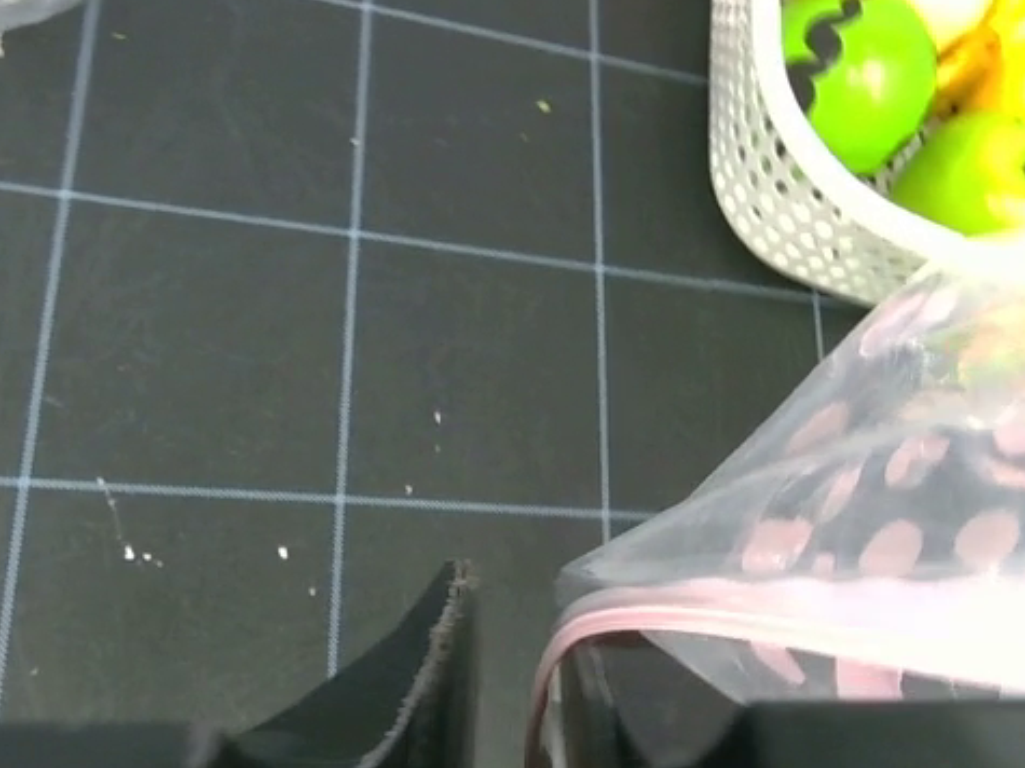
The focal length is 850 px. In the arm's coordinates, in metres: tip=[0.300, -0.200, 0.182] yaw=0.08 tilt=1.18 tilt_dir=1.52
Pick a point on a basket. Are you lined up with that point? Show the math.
Basket: pixel (825, 225)
Going straight down, the gripper lands at: (384, 664)
Gap right in the image ≈ 0.154 m
Gap up in the image ≈ 0.165 m
Image right, in the arm's axes = (cos(yaw), sin(yaw)) = (cos(0.08), sin(0.08)) = (0.997, 0.080)
Image up, in the arm's axes = (-sin(yaw), cos(yaw)) = (-0.080, 0.997)
Move = gap right * image right + gap up * image up = 0.154 * (0.997, 0.080) + 0.165 * (-0.080, 0.997) = (0.140, 0.177) m
New position = tip + move = (0.300, -0.200) + (0.140, 0.177) = (0.440, -0.023) m
Length of the move = sqrt(0.140^2 + 0.177^2) = 0.226 m
Lined up (within 0.02 m)? 0.226 >= 0.02, so no
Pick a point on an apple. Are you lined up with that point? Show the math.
Apple: pixel (993, 171)
Going straight down, the gripper lands at: (384, 664)
Gap right in the image ≈ 0.227 m
Gap up in the image ≈ 0.196 m
Image right, in the arm's axes = (cos(yaw), sin(yaw)) = (cos(0.08), sin(0.08)) = (0.997, 0.080)
Image up, in the arm's axes = (-sin(yaw), cos(yaw)) = (-0.080, 0.997)
Move = gap right * image right + gap up * image up = 0.227 * (0.997, 0.080) + 0.196 * (-0.080, 0.997) = (0.211, 0.214) m
New position = tip + move = (0.300, -0.200) + (0.211, 0.214) = (0.511, 0.014) m
Length of the move = sqrt(0.211^2 + 0.214^2) = 0.301 m
Lined up (within 0.02 m)? 0.301 >= 0.02, so no
